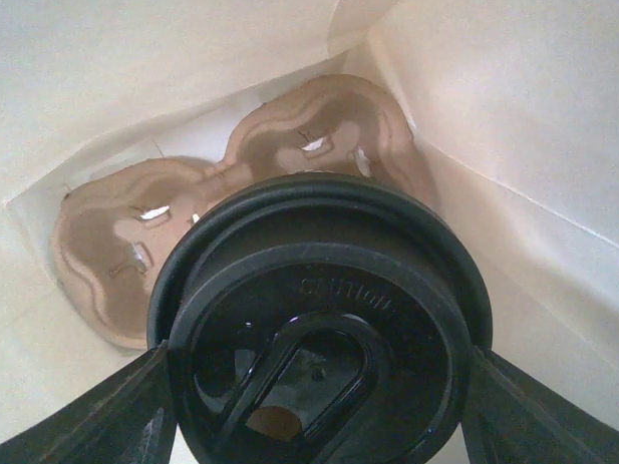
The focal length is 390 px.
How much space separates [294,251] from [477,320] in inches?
2.03

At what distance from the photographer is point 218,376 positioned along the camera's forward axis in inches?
3.47

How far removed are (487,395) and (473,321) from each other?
0.075 ft

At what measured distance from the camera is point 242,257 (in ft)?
0.254

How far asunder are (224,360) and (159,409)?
0.053ft

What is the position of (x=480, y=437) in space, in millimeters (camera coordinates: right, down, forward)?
(35, 43, 81)

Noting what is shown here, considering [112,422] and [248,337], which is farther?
[248,337]

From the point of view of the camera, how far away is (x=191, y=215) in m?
0.212

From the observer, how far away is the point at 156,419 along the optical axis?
81 millimetres

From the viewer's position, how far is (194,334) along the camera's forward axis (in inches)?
3.28

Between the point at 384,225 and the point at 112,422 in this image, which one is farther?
the point at 384,225

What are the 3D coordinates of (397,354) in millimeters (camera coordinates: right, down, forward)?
(19, 27, 85)

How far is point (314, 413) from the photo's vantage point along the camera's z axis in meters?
0.089

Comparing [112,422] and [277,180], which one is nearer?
[112,422]

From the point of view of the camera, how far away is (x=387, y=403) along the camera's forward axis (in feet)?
0.211

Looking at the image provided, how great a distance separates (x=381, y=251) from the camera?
77 mm

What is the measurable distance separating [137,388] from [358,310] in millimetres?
45

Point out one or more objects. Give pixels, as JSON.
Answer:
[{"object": "brown pulp carrier", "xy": [141, 251]}, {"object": "open paper bag", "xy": [492, 110]}]
